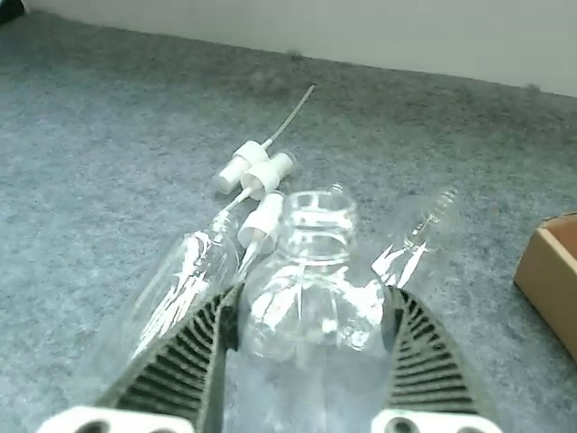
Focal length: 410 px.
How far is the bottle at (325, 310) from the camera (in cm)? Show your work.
Physical span ≈ 4.0 cm
Endpoints: (239, 309), (381, 311)
Apparent span = sqrt((381 - 239)^2 + (311 - 309)^2) = 142 px
Depth = focal length * physical span / apparent span = 410 * 4.0 / 142 = 11.5 cm
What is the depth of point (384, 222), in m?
0.26
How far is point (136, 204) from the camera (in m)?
0.29
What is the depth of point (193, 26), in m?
0.50
